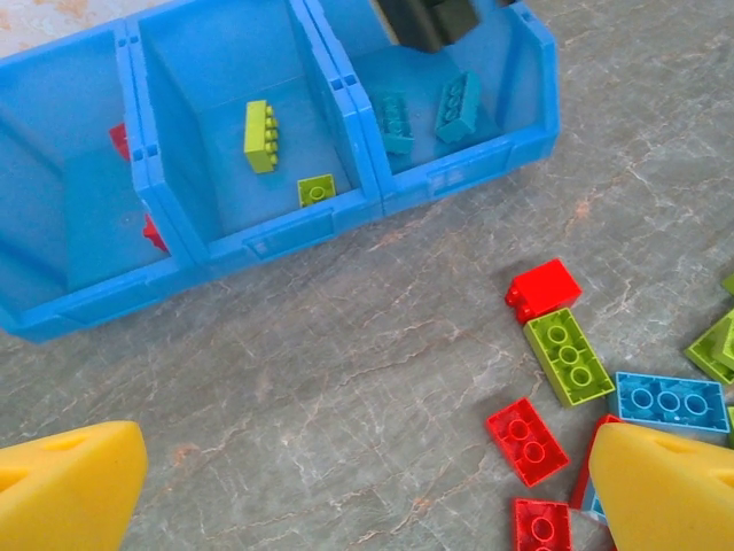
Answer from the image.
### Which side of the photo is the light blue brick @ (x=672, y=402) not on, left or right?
left

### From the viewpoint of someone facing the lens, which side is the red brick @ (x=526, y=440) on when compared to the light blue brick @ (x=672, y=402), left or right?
right

